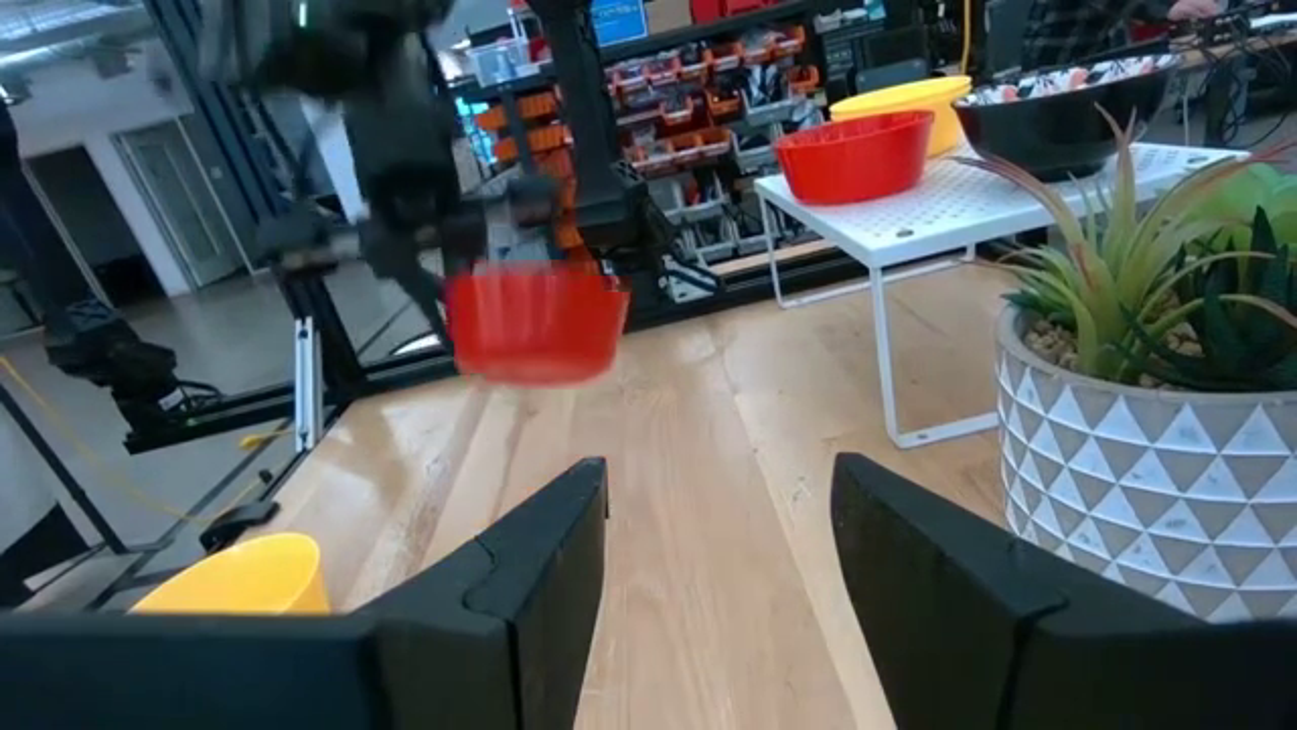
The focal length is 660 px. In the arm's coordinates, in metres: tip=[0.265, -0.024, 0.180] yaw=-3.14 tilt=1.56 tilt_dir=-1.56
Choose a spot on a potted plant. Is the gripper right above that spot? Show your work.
Potted plant: pixel (1146, 386)
Where the gripper would land: below the image
Offset right in the image ≈ 0.148 m
Offset up in the image ≈ 0.114 m
Image right, in the arm's axes = (cos(yaw), sin(yaw)) = (cos(-3.14), sin(-3.14)) = (-1.000, -0.002)
Image up, in the arm's axes = (-sin(yaw), cos(yaw)) = (0.002, -1.000)
Move = offset right × image right + offset up × image up = 0.148 × (-1.000, -0.002) + 0.114 × (0.002, -1.000) = (-0.148, -0.114) m
Goal = tip + move = (0.265, -0.024) + (-0.148, -0.114) = (0.117, -0.138) m
Distance to move = √((-0.148)² + (-0.114)²) = 0.187 m
Lined up (within 0.02 m)? 0.187 ≥ 0.02, so no
